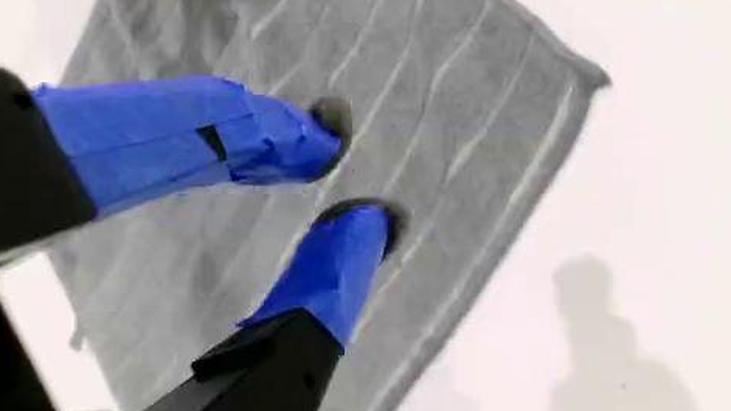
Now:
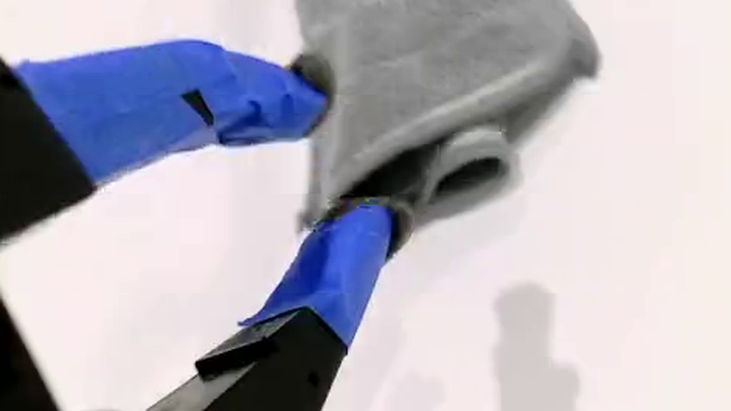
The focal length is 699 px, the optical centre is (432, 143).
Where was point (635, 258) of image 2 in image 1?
out of view
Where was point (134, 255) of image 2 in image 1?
out of view
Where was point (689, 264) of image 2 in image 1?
out of view
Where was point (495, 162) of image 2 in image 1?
moved
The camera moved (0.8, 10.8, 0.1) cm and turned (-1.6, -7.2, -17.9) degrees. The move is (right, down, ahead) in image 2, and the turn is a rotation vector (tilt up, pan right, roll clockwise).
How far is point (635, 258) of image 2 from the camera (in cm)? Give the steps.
Same point in image 1: out of view, so can't triangulate
Depth by eye ~ 18.9 cm
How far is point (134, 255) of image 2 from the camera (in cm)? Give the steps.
Same point in image 1: out of view, so can't triangulate
Depth by eye ~ 33.8 cm
